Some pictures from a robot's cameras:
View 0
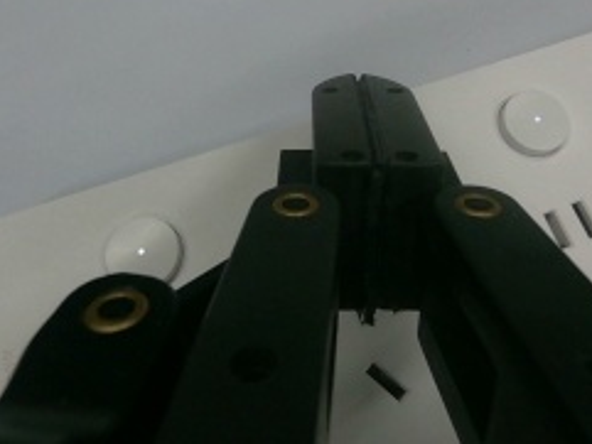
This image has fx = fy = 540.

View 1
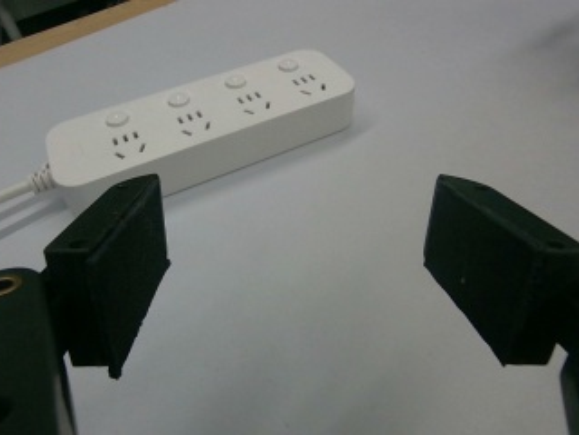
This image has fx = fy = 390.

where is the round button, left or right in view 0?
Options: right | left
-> right
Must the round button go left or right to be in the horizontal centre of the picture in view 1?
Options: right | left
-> right
